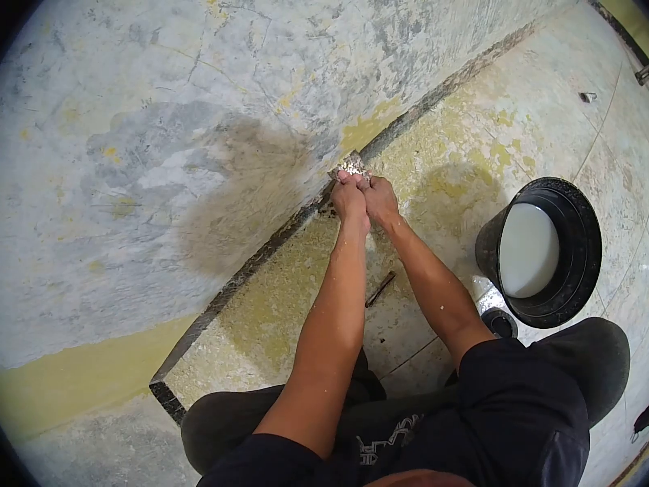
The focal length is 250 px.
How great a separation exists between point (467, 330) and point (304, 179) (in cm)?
36.4

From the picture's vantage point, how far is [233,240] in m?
0.419

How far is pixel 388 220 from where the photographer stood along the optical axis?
17.42 inches

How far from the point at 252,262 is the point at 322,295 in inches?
11.03

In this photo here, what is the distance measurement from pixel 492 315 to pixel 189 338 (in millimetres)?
871

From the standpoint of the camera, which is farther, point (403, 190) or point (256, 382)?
point (256, 382)

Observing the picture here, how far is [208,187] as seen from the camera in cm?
26.3

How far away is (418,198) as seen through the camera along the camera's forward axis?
1.759ft

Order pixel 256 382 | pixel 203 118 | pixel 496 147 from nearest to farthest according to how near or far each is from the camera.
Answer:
pixel 203 118 < pixel 496 147 < pixel 256 382

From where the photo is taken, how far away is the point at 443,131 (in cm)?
51.1

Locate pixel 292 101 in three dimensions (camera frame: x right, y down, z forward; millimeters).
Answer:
(-36, -154, 239)

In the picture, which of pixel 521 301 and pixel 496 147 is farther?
pixel 496 147

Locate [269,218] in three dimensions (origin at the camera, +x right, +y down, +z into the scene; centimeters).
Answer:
(-10.3, -4.6, 45.2)

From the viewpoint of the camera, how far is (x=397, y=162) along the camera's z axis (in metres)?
0.547

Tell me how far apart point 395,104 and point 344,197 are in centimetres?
20.1

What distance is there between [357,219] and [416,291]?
164 mm

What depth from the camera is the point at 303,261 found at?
61.5cm

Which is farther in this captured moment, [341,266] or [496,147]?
[496,147]

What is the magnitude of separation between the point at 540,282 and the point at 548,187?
0.193 meters

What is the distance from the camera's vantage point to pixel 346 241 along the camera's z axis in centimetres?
39.2

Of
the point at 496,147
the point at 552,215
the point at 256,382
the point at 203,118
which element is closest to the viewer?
the point at 203,118

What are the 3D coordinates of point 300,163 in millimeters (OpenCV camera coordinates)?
(-37, -122, 367)

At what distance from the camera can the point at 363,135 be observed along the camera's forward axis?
0.423 meters
